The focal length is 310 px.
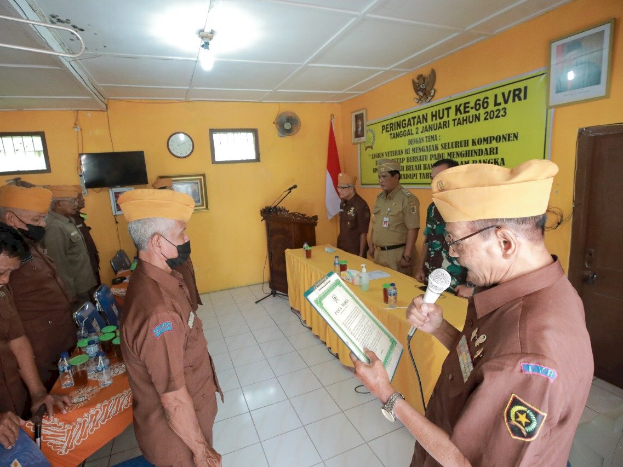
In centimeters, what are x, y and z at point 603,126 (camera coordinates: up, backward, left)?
(76, -223, -205)

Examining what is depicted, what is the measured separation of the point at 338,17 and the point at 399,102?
201 cm

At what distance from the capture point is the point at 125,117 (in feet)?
13.5

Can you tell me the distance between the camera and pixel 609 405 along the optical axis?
228 cm

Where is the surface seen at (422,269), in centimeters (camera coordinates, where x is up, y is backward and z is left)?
(-37, -314, -112)

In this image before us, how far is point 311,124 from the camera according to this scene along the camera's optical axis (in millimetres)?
5194

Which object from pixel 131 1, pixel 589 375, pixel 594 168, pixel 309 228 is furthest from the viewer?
pixel 309 228

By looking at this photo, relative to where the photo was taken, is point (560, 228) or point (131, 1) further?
point (560, 228)

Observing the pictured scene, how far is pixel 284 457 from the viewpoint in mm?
1995

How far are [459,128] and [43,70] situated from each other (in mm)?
3797

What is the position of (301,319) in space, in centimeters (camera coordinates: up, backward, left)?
(-110, -392, 14)

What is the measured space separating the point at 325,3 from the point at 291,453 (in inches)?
117

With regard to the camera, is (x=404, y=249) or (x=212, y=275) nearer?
(x=404, y=249)

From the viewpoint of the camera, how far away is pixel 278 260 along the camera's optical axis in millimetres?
4552

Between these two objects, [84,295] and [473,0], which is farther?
[84,295]

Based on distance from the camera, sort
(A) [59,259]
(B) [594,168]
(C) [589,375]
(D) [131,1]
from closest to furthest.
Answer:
1. (C) [589,375]
2. (D) [131,1]
3. (B) [594,168]
4. (A) [59,259]

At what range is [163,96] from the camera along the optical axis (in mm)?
4086

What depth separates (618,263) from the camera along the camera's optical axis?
2.34m

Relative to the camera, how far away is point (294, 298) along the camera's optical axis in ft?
13.2

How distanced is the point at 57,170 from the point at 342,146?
13.8 ft

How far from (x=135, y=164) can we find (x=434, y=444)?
4578mm

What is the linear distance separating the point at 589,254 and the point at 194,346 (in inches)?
116

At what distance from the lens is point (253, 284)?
17.2 ft
